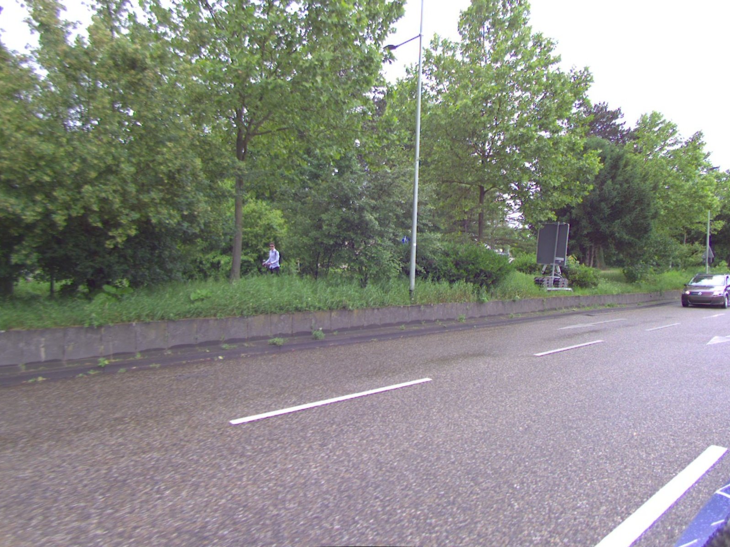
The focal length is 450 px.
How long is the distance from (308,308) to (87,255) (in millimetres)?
4215

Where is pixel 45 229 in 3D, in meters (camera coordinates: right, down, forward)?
(-5.02, -0.67, 7.14)

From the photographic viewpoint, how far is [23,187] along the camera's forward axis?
672 centimetres

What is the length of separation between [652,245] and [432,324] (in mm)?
22231

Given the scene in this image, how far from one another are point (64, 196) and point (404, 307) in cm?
769

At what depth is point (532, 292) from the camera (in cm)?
1594

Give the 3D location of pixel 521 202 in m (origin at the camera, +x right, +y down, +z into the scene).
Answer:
(5.66, -2.47, 16.33)

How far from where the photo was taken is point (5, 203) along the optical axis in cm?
591

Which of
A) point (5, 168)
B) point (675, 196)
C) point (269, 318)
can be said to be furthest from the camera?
point (675, 196)

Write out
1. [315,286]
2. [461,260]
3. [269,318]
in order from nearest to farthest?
1. [269,318]
2. [315,286]
3. [461,260]

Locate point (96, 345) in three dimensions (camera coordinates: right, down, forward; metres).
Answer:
(-4.26, 1.10, 7.21)

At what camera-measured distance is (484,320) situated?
13.2 meters

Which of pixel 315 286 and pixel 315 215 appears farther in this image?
pixel 315 215

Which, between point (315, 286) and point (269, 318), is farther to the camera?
point (315, 286)

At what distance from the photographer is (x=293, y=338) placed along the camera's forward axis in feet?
31.0

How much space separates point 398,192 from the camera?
1365 cm

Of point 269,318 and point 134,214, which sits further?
point 269,318

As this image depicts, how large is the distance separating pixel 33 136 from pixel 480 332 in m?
9.84

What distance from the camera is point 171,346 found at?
7922 mm

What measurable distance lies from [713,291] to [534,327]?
14.3 meters

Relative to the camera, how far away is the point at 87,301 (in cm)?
773

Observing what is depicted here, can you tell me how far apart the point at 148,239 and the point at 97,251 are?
40.9 inches

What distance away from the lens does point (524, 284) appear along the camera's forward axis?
51.3ft
